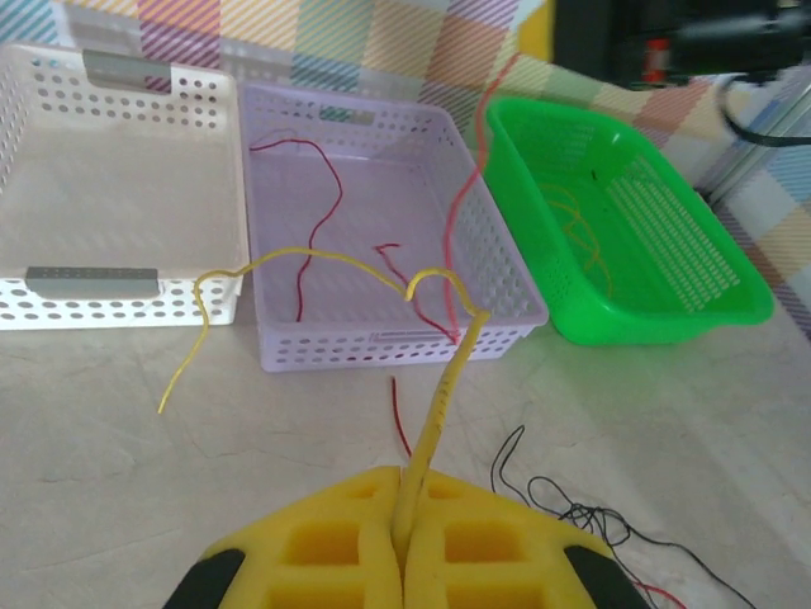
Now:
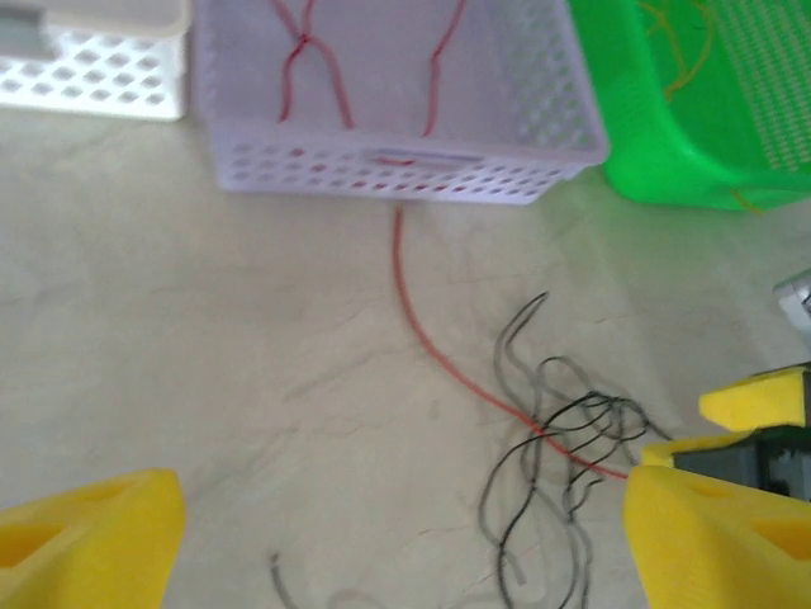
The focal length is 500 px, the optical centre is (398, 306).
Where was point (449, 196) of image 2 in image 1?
[436, 358]
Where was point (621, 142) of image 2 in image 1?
[561, 303]
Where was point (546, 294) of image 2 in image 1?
[524, 427]
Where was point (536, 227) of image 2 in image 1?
[508, 374]
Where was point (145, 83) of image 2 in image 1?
[210, 303]
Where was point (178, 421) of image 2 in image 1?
hidden
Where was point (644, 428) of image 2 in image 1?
[627, 533]
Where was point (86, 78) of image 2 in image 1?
[172, 305]
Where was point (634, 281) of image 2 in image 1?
[594, 408]
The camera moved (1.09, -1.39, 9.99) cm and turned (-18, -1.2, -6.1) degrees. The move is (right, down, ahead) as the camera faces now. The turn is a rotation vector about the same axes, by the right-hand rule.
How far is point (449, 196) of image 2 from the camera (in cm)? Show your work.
Same point in image 1: (436, 358)
Lens distortion: small
Corrected for the turn = (436, 358) rotated by (18, 1.2, 6.1) degrees = (450, 204)
Disparity in y = 204 - 196 = 8 px, too small to triangulate
Estimated depth ≈ 36.3 cm
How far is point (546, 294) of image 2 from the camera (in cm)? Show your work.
Same point in image 1: (524, 427)
Lens distortion: small
Corrected for the turn = (524, 427) rotated by (18, 1.2, 6.1) degrees = (526, 281)
Disparity in x = 526 - 546 = -20 px
Pixels from centre = 526 - 398 = 128 px
Depth = (focal length × move right - pixels from centre × move ahead) / disparity = (500 × 1.09 - 128 × 9.99) / (-20) = (545 - 1278.72) / (-20) = -733.72 / (-20) = 36.7 cm
